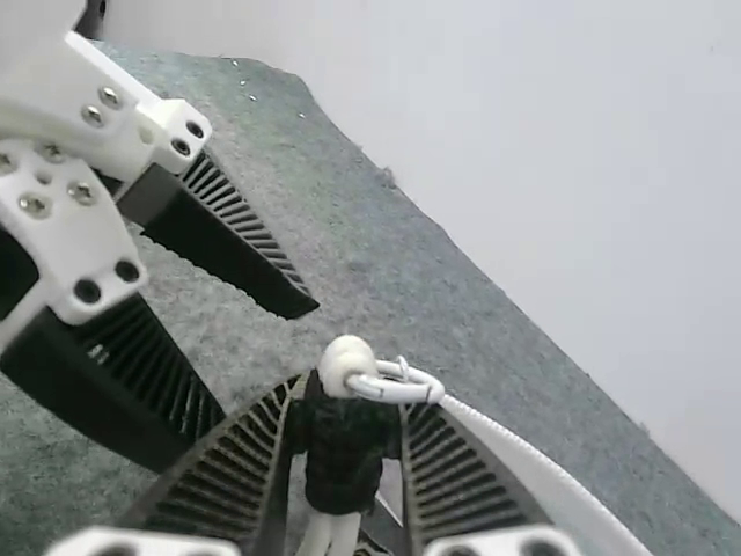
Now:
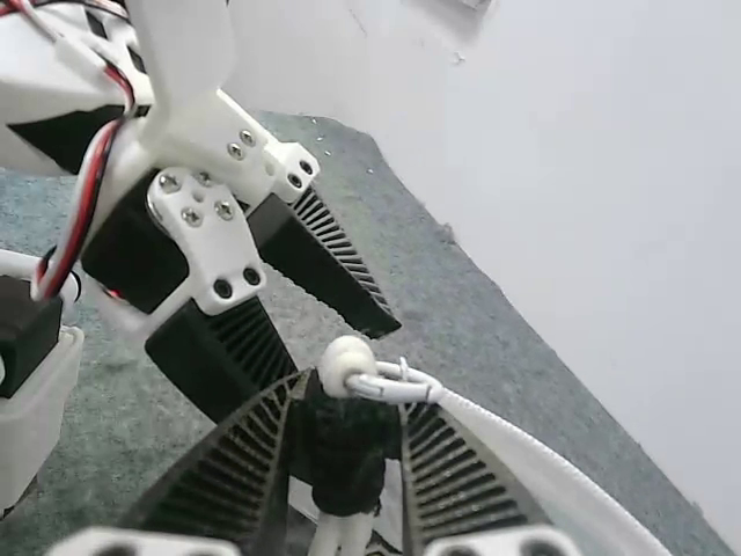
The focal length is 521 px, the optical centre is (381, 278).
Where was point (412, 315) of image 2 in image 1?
[356, 266]
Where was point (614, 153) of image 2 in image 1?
[553, 80]
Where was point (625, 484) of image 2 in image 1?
[577, 415]
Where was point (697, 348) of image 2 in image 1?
[641, 276]
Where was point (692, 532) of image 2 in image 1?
[643, 454]
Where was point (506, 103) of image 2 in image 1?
[440, 32]
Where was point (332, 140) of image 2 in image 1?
[257, 83]
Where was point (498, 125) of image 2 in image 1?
[433, 57]
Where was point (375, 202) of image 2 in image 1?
[309, 148]
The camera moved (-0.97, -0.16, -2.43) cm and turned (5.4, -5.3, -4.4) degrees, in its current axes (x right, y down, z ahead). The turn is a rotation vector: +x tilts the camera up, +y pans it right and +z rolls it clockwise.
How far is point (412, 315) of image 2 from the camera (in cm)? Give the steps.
Match in image 1: (356, 266)
Lens distortion: small
Without the rotation = (356, 266) rotated by (-5.4, 5.3, 4.4) degrees = (403, 315)
Shift in x = 403 - 412 = -9 px, too small to triangulate
Depth ≈ 49.8 cm
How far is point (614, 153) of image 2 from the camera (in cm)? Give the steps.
Match in image 1: (553, 80)
Lens distortion: small
Without the rotation = (553, 80) rotated by (-5.4, 5.3, 4.4) degrees = (615, 144)
Shift in y = 144 - 153 = -9 px, too small to triangulate
Depth ≈ 49.6 cm
